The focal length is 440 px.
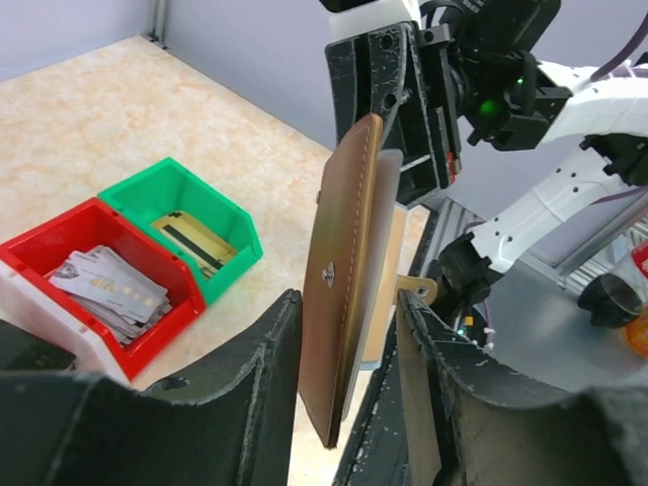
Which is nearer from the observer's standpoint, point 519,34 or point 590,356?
point 519,34

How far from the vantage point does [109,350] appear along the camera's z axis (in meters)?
0.434

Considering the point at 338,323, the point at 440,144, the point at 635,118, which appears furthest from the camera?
the point at 635,118

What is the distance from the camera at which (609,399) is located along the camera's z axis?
3.3 cm

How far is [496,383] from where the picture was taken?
0.071m

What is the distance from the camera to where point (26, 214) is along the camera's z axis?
0.569 metres

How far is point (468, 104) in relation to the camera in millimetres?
327

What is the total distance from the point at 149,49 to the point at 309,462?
82.7 cm

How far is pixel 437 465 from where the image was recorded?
0.086m

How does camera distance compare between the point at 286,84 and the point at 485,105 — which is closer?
the point at 485,105

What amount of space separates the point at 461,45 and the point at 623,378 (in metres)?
0.777

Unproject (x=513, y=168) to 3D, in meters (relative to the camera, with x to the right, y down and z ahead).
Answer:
(0.377, -0.148, 0.845)

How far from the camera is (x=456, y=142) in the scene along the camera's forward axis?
268mm

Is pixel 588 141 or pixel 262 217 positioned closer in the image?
pixel 588 141

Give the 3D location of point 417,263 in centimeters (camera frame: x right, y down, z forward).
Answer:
(17.0, 3.7, 78.2)

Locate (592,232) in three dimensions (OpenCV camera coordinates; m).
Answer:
(0.547, -0.022, 0.853)

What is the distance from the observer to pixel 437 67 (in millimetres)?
252

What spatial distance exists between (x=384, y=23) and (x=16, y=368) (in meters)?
0.446

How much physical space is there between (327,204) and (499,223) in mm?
494

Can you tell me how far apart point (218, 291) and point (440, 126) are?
0.385 meters

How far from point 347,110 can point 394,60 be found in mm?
38

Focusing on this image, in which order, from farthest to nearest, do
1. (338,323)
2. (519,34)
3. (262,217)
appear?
(262,217) > (519,34) > (338,323)

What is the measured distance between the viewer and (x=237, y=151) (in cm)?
79.5
